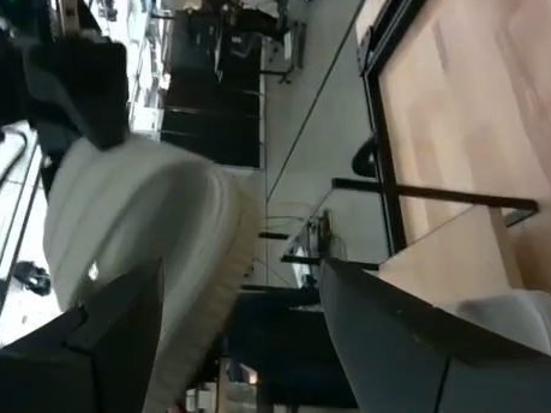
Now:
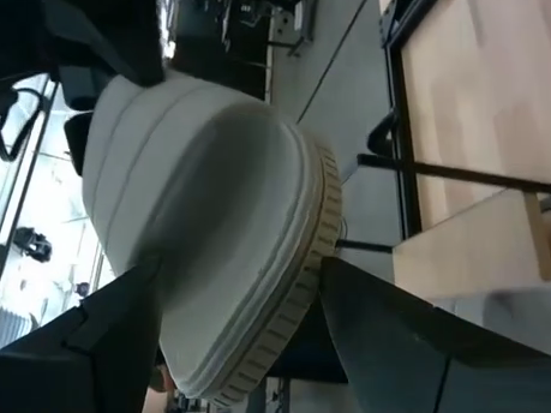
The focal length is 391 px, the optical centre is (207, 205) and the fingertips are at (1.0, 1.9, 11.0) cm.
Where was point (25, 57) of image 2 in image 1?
[8, 109]
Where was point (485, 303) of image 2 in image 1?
[459, 312]
